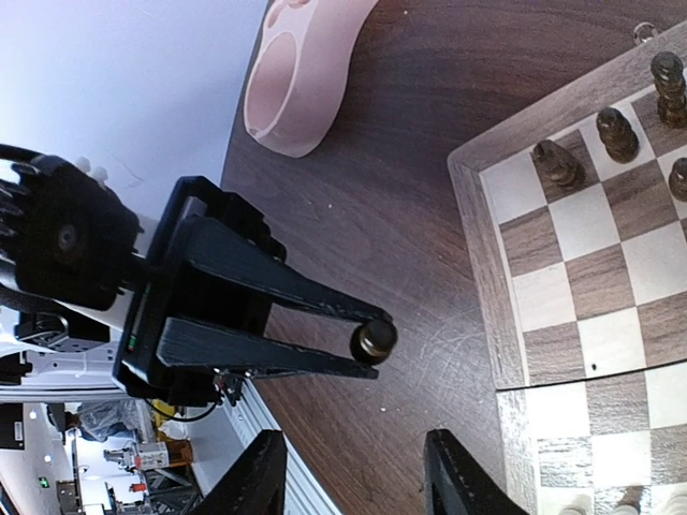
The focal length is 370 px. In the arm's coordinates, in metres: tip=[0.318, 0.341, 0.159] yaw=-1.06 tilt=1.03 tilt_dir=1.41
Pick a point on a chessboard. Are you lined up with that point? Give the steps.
Chessboard: pixel (581, 265)
Spot straight below the gripper: (537, 378)
Offset right in the image ≈ 0.026 m
Offset up in the image ≈ 0.055 m
Image right, in the arm's axes = (cos(yaw), sin(yaw)) = (cos(-1.06), sin(-1.06)) = (0.489, -0.872)
Image up, in the arm's axes = (-sin(yaw), cos(yaw)) = (0.872, 0.489)
Move = offset right × image right + offset up × image up = 0.026 × (0.489, -0.872) + 0.055 × (0.872, 0.489) = (0.061, 0.004) m
Target = tip + move = (0.318, 0.341) + (0.061, 0.004) = (0.379, 0.345) m
Distance to move = √(0.061² + 0.004²) = 0.061 m
Lined up (within 0.02 m)? 0.061 ≥ 0.02, so no
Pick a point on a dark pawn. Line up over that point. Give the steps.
Dark pawn: pixel (616, 133)
Spot straight below the gripper: (537, 378)
Offset right in the image ≈ 0.061 m
Offset up in the image ≈ 0.100 m
Image right, in the arm's axes = (cos(yaw), sin(yaw)) = (cos(-1.06), sin(-1.06)) = (0.489, -0.872)
Image up, in the arm's axes = (-sin(yaw), cos(yaw)) = (0.872, 0.489)
Move = offset right × image right + offset up × image up = 0.061 × (0.489, -0.872) + 0.100 × (0.872, 0.489) = (0.117, -0.004) m
Target = tip + move = (0.318, 0.341) + (0.117, -0.004) = (0.435, 0.337) m
Distance to move = √(0.117² + (-0.004)²) = 0.117 m
Lined up to begin with (within 0.02 m)? 0.117 ≥ 0.02, so no
